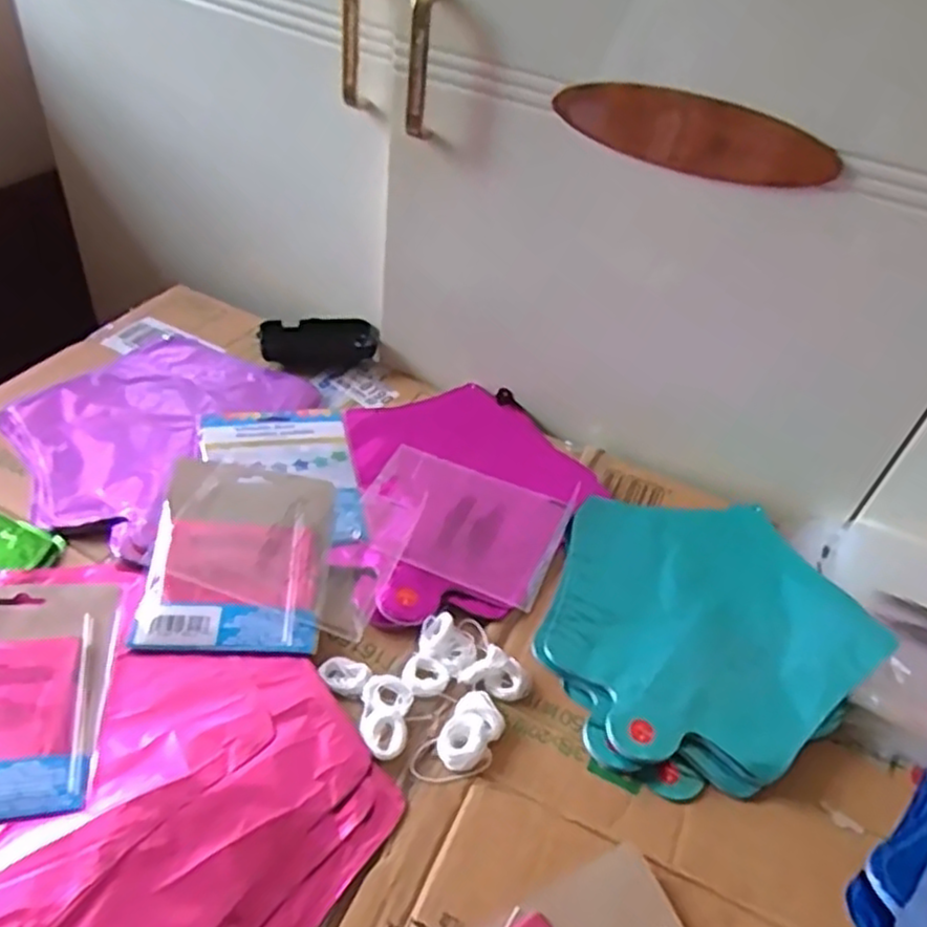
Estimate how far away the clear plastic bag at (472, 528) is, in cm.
56.5
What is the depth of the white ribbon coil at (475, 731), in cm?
44.7
